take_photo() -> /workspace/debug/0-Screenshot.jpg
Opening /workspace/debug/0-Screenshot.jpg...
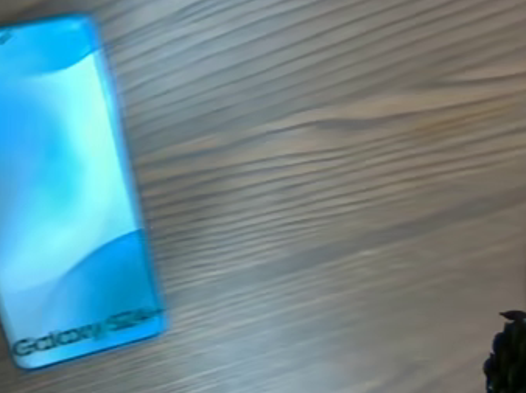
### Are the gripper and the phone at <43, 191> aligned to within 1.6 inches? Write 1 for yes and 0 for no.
0

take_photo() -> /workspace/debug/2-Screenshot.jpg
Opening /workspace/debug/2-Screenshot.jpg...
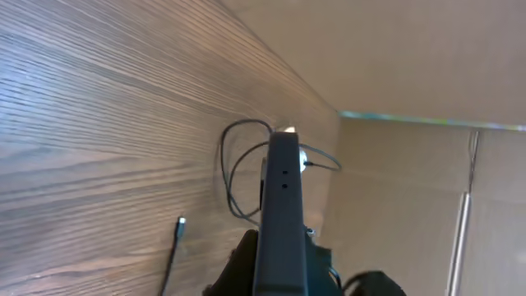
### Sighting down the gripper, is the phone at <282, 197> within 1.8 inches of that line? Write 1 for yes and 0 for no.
1

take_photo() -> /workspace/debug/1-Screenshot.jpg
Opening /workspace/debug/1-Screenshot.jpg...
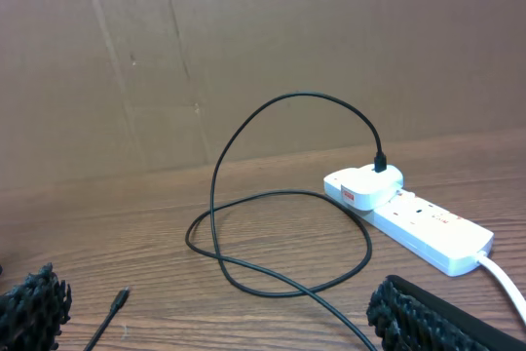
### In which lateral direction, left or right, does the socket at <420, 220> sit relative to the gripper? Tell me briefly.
Right, judging by the image.

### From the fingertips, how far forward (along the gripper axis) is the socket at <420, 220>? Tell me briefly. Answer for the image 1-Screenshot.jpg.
9 inches.

